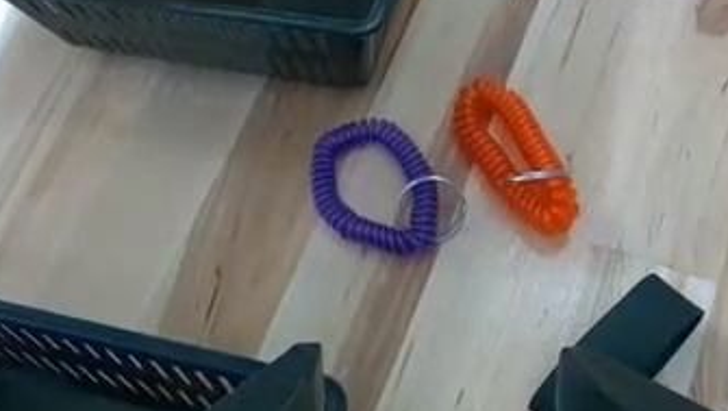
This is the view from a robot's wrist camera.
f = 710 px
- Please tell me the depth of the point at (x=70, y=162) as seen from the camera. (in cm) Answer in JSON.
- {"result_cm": 27.6}
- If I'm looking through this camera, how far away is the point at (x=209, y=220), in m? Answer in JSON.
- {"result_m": 0.257}
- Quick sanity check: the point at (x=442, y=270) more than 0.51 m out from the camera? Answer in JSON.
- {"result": false}
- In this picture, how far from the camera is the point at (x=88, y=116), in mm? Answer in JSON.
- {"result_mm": 284}
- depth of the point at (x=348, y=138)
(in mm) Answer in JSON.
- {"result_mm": 256}
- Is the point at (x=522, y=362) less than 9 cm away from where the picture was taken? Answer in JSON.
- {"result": false}
